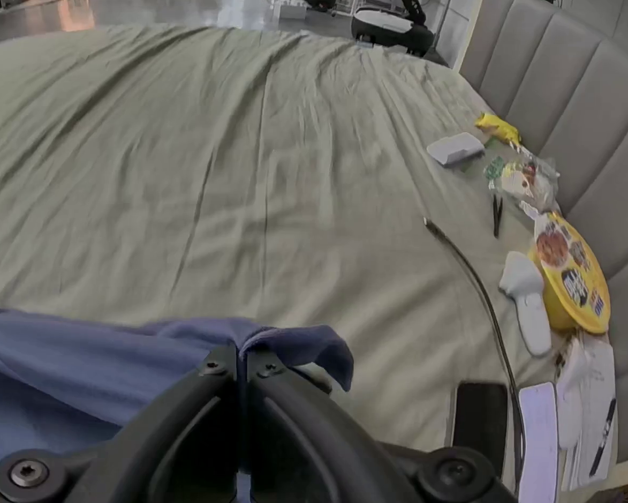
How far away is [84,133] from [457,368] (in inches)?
22.16

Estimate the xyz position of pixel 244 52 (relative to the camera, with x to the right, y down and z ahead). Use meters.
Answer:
(-0.142, -0.462, 0.591)

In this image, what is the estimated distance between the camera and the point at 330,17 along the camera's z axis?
2.850 m

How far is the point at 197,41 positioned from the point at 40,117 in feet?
1.475

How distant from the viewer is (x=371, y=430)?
0.233 m

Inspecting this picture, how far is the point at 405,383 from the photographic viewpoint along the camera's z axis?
10.36 inches

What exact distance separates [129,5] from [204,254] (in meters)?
4.505

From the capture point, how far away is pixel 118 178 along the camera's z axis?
305 millimetres

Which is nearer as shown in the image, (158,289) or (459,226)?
(158,289)

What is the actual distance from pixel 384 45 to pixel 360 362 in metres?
2.689

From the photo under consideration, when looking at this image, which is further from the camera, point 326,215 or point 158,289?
point 326,215

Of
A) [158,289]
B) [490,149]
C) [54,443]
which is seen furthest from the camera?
[490,149]

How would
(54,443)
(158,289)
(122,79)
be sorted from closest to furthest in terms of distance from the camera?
1. (54,443)
2. (158,289)
3. (122,79)

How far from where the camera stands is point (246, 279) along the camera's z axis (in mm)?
281

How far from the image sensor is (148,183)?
313 mm

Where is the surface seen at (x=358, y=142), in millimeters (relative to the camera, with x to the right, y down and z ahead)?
(74, -166, 452)

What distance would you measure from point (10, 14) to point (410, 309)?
7286mm

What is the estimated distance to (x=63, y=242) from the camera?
0.240 m

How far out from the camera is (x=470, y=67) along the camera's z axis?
2.545 feet

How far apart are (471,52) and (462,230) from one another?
75.2cm

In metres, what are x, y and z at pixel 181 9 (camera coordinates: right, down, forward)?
(-1.394, -2.809, 2.520)

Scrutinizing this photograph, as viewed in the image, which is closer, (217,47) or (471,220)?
(471,220)

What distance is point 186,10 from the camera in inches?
98.57
